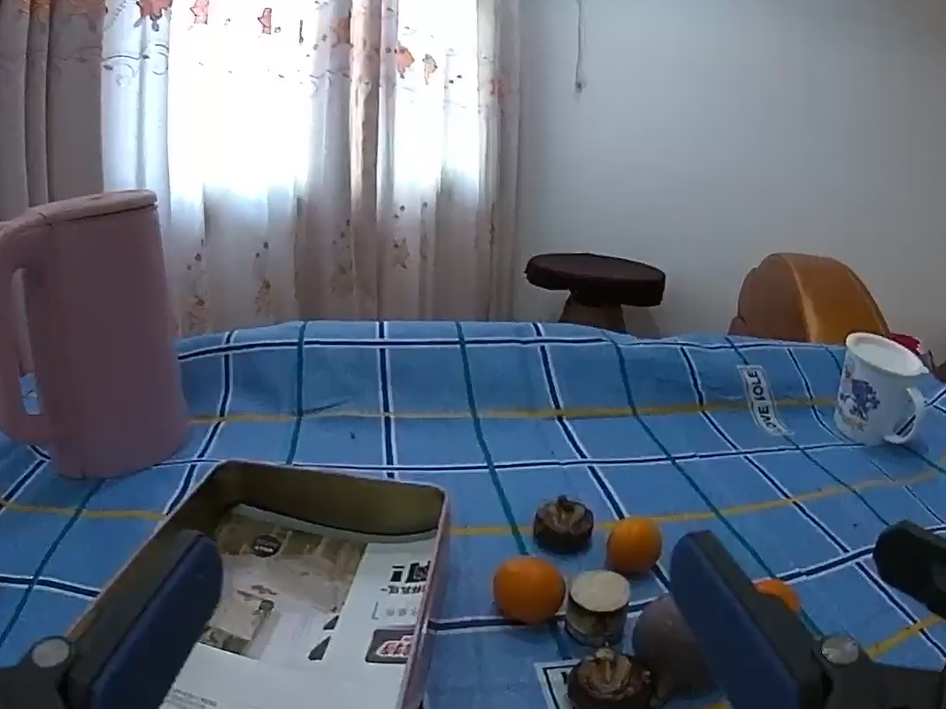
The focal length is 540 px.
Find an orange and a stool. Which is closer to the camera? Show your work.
Orange: at (530, 589), depth ≈ 26.0 cm
Stool: at (599, 285), depth ≈ 210.9 cm
Compare the depths: 26.0 < 210.9
Closer to the camera: orange
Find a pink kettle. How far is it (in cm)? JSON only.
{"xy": [112, 413], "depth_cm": 36.2}
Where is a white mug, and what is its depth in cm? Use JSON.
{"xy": [880, 397], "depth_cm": 42.1}
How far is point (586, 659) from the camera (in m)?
0.223
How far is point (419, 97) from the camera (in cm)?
173.9
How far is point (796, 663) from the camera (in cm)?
6.1
